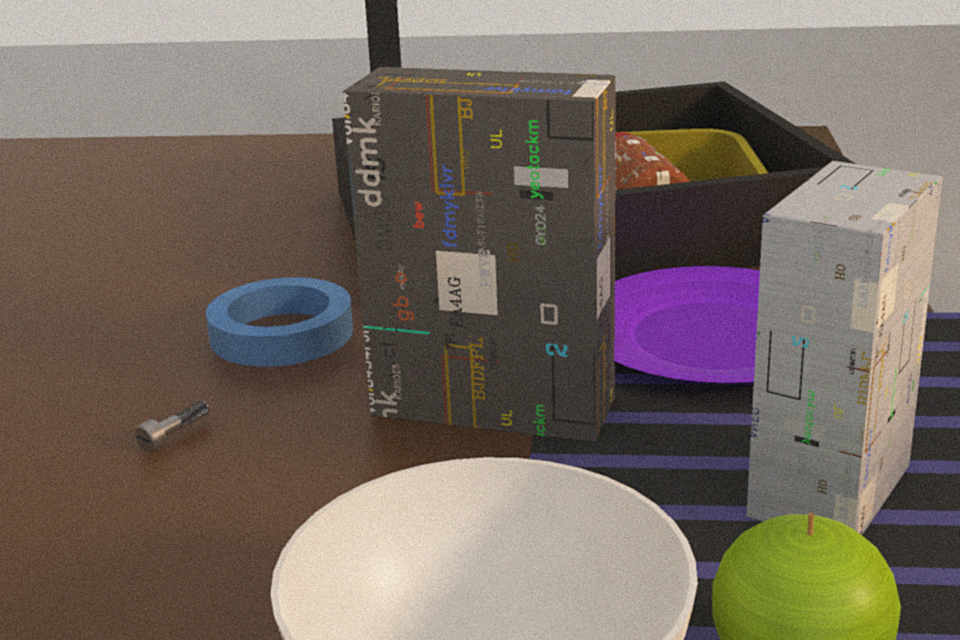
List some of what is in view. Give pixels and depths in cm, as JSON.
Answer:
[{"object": "box", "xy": [486, 246], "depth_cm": 76.2}, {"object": "bolt", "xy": [158, 432], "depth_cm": 80.2}]

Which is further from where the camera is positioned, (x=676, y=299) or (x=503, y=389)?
(x=676, y=299)

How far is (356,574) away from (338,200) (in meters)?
0.671

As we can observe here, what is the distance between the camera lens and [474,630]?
624 mm

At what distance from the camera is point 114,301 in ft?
3.387

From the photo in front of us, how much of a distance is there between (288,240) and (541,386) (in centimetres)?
42.5

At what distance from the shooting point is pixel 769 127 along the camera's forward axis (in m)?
1.168

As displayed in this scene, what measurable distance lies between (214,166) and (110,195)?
12.2cm

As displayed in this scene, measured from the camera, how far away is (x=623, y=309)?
95.2 centimetres

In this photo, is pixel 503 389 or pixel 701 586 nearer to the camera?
pixel 701 586

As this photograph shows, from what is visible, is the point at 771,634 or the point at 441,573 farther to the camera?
the point at 441,573

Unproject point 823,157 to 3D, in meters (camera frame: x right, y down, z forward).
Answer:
(0.288, -0.136, 1.067)

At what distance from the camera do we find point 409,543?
24.96 inches

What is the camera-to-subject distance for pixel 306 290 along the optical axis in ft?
3.227

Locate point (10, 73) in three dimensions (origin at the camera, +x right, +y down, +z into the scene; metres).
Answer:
(-1.786, -0.937, 4.845)

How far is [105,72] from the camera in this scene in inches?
188.78

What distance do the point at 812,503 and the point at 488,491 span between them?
181 millimetres

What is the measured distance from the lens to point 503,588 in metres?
0.636
